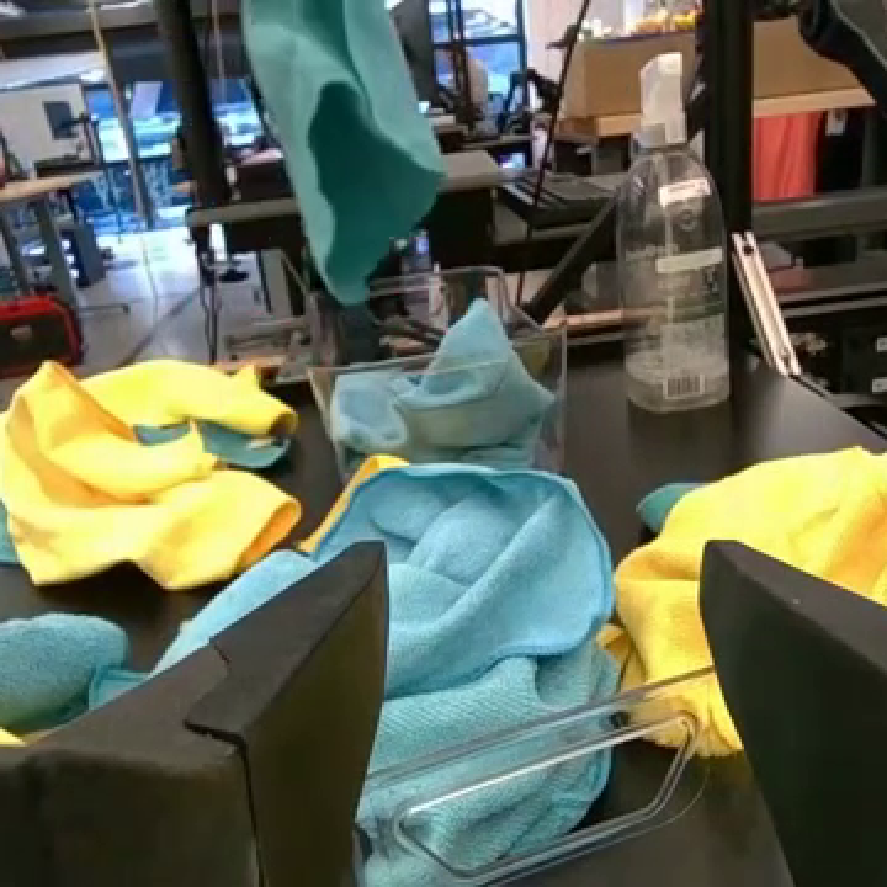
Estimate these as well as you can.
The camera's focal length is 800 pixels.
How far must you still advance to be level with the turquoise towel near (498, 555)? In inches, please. 7.9 in more.
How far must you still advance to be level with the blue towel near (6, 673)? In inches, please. 6.8 in more.
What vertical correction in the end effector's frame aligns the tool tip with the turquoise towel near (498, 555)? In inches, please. Shift 3.9 in down.
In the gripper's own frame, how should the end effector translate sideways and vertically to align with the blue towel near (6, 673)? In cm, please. It's 20.0 cm left and 13.8 cm down.
